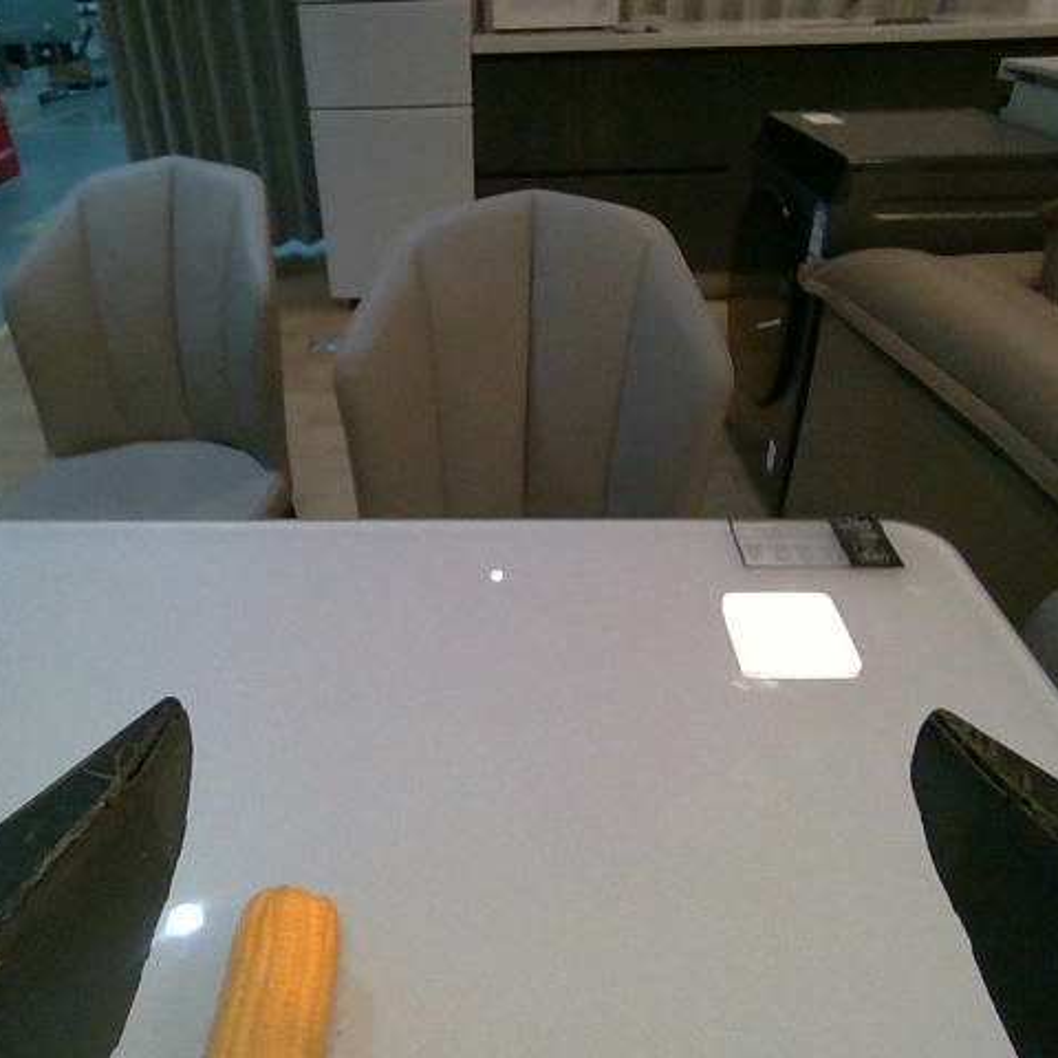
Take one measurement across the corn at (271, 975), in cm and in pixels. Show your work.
Real size ≈ 5.0 cm
Opposite edges: (228, 967), (336, 989)
Apparent size = √((336 − 228)² + (989 − 967)²) = 110 px
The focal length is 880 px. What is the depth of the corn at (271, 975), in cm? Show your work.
Depth = focal length × real size / apparent size = 880 × 5.0 / 110 = 40.0 cm
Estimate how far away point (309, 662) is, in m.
0.663
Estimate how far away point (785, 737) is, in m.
0.594
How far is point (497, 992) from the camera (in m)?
0.432
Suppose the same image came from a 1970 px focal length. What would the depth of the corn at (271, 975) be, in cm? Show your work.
Depth = focal length × real size / apparent size = 1970 × 5.0 / 110 = 89.5 cm
